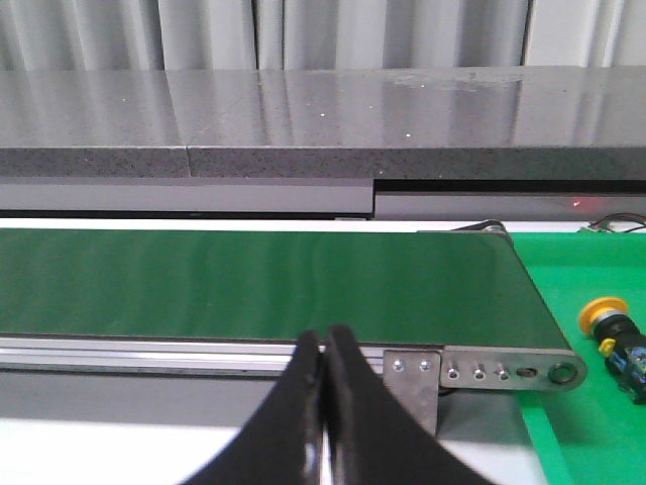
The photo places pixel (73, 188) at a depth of 62 cm.
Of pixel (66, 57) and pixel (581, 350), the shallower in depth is pixel (581, 350).
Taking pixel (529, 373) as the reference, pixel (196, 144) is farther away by 30 cm.
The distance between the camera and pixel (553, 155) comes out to 55 cm.
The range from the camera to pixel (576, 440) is 31 cm.
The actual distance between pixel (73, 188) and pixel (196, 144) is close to 17 cm.
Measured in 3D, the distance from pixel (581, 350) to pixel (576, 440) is 10 cm.
